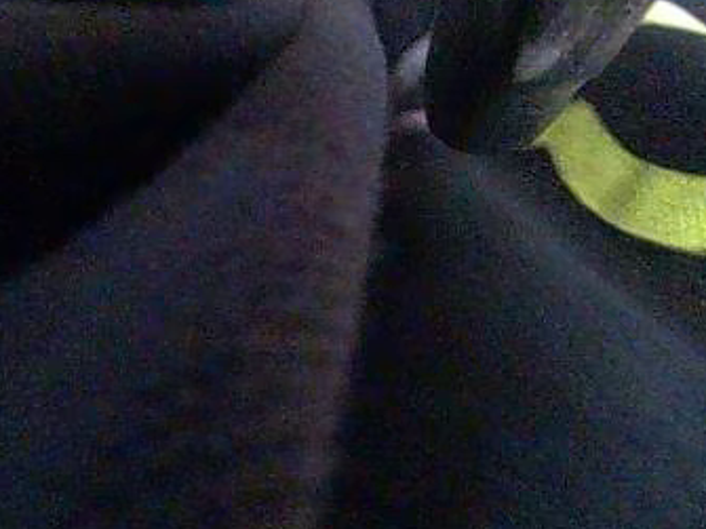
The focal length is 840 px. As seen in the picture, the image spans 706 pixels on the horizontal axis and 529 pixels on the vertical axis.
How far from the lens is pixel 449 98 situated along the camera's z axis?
0.09 meters

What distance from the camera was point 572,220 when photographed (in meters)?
0.10

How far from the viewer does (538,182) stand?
4.00 inches

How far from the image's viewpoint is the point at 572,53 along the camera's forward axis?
0.264 feet

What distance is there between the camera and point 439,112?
96 mm

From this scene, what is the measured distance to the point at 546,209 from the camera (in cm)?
9.7

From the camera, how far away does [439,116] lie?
9.6 cm
